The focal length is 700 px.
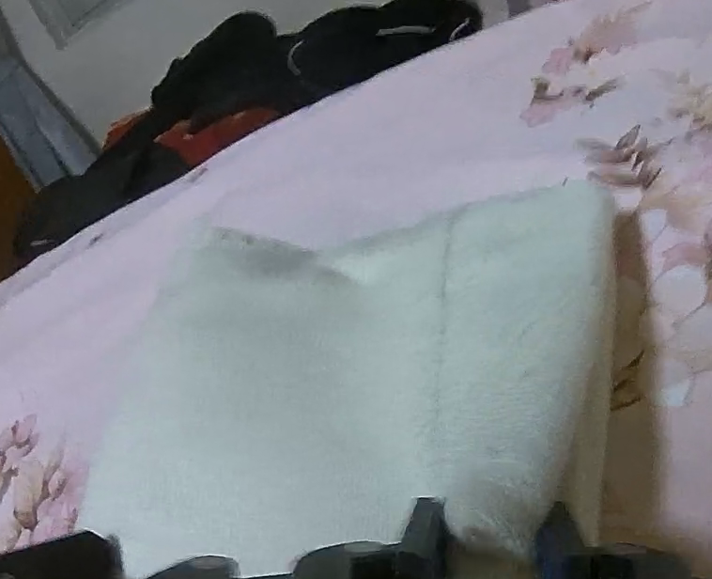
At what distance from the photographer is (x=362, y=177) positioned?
40.0cm

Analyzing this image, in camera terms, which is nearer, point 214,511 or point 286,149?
point 214,511

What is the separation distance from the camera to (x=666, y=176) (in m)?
0.269

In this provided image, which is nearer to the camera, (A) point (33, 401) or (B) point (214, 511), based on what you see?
(B) point (214, 511)

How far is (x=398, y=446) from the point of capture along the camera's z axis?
0.536ft

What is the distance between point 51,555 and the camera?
7.04 inches

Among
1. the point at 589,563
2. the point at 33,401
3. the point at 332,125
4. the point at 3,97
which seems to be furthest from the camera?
the point at 3,97

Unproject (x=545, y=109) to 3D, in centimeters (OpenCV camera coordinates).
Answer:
(9.8, -9.8, 35.9)

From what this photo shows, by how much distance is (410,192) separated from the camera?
36.3cm

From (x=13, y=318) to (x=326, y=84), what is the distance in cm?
82.6

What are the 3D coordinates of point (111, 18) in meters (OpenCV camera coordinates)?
(-0.769, -0.818, 1.939)

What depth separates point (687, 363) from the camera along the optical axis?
0.662 ft

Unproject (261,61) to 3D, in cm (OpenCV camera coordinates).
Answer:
(-21.0, -47.4, 141.5)

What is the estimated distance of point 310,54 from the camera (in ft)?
4.120

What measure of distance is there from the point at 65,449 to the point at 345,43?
1.025 metres

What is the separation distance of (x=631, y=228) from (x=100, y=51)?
209.2 cm

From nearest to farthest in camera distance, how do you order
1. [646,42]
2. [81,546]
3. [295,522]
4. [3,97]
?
[295,522], [81,546], [646,42], [3,97]

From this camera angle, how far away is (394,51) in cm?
121.8

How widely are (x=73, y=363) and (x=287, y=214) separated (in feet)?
0.551

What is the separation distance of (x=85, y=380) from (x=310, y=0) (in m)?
1.705

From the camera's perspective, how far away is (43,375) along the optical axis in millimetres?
440

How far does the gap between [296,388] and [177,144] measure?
4.129ft

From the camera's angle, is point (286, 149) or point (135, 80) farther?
point (135, 80)
